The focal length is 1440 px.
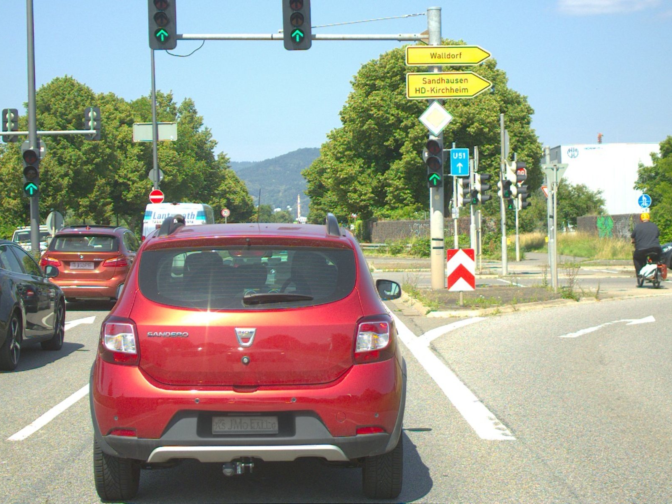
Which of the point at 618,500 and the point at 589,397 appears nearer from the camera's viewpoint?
the point at 618,500

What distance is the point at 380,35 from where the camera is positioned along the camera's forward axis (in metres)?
33.8

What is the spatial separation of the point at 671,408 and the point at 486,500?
15.6ft

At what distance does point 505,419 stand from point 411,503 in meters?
3.97

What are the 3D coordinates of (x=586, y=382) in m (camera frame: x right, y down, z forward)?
(2.49, 1.29, 14.37)

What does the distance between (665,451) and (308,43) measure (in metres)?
24.6

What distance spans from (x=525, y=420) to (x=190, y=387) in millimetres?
4805

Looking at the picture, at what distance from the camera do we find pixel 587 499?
8.15m

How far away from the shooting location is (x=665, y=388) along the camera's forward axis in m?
13.8

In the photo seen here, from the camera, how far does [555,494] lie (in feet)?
27.1

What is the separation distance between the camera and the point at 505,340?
1966cm

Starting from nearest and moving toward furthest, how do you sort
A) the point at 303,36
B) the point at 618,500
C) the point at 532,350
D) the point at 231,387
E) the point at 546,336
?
1. the point at 231,387
2. the point at 618,500
3. the point at 532,350
4. the point at 546,336
5. the point at 303,36

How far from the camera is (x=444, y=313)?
24.9m

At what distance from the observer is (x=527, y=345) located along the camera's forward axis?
18873mm

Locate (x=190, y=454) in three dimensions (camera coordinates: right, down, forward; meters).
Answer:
(-0.73, 1.02, 7.28)

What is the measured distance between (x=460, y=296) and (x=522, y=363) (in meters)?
13.8

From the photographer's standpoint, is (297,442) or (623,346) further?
(623,346)

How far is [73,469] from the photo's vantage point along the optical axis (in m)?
9.19

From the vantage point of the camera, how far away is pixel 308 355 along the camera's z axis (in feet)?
24.0

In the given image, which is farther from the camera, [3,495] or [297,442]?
[3,495]

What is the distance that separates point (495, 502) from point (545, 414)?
391 cm

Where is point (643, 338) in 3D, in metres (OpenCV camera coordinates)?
(4.27, 1.20, 20.06)

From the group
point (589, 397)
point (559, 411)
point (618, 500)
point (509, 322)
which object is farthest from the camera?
point (509, 322)
